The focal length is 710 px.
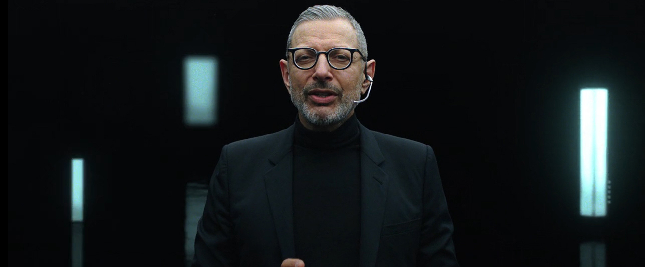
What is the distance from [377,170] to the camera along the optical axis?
3.06 metres

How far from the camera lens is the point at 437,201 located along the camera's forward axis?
3084mm

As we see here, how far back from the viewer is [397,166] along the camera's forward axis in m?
3.13

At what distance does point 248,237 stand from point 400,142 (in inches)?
32.4

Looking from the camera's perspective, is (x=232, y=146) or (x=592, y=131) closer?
(x=232, y=146)

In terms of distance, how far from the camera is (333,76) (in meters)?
2.99

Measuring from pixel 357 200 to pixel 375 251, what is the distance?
0.26 metres

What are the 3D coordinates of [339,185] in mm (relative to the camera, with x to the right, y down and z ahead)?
(73, 224, 3072)

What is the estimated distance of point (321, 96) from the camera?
300 cm

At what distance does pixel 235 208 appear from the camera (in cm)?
300

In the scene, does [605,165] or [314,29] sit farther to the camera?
[605,165]

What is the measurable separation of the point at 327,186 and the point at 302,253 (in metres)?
0.31

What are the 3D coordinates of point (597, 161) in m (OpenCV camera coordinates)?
(1.65, 0.17, 4.25)

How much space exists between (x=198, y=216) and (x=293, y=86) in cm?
155

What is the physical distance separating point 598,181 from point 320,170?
2042mm

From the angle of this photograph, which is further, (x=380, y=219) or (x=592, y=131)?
(x=592, y=131)

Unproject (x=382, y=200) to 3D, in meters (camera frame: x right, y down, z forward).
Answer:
(0.25, 0.28, 2.98)

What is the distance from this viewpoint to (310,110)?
9.88 ft

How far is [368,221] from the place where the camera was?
293 cm

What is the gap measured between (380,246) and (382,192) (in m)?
0.23

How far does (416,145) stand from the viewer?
3209mm
